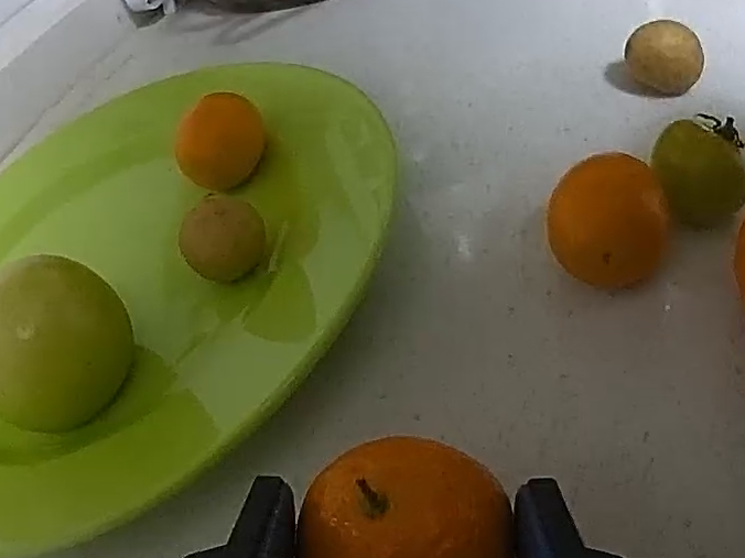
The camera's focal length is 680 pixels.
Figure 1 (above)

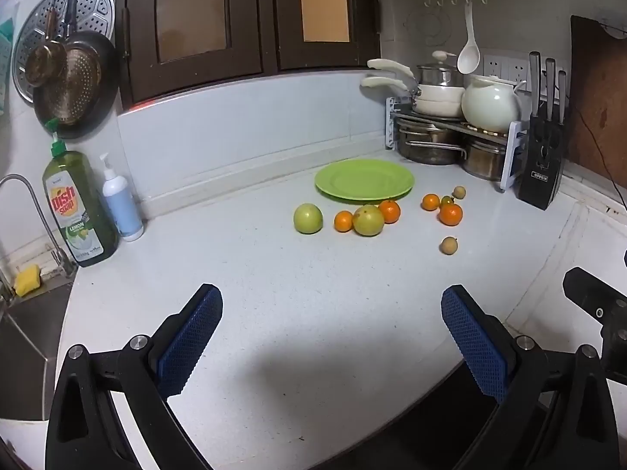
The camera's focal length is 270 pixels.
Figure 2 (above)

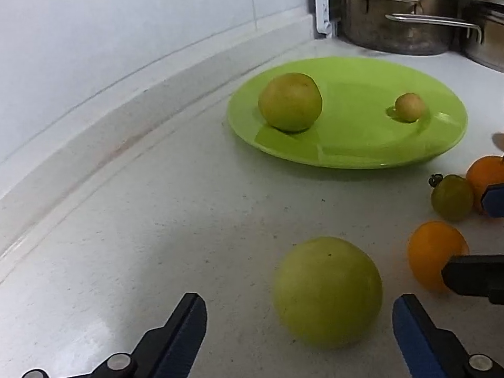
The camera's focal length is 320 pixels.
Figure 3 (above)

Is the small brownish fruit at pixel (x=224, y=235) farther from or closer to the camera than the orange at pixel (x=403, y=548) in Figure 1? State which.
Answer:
farther
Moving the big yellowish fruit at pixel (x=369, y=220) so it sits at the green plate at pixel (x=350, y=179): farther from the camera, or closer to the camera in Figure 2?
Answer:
farther
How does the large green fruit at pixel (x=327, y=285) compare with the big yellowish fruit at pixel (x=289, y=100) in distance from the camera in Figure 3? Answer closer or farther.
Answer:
closer
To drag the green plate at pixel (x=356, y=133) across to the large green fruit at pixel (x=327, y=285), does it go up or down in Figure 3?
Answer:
down
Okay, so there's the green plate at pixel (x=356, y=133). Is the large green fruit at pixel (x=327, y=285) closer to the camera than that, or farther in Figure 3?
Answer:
closer
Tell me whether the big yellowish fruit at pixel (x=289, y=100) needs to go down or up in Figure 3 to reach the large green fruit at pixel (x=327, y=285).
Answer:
down
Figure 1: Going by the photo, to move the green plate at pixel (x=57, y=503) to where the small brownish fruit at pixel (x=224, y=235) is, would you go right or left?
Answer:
right
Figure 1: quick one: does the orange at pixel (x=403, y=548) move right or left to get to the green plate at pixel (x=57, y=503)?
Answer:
left
